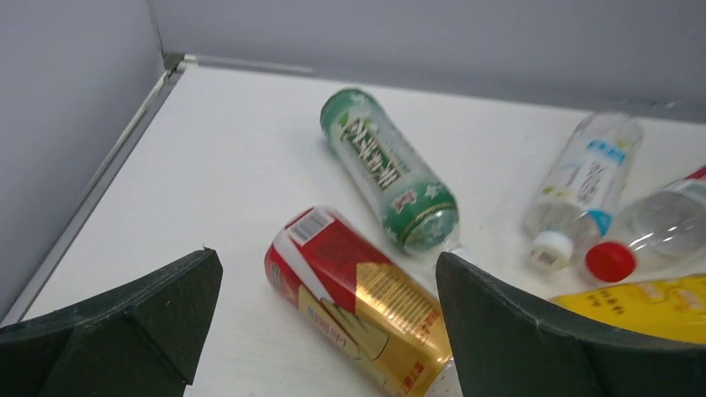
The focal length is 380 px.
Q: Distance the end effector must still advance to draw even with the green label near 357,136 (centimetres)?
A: 19.9 cm
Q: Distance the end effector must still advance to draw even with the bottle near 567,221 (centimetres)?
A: 11.4 cm
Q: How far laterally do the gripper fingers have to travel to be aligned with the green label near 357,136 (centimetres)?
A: right: 2.0 cm
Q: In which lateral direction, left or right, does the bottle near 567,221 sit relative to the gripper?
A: right
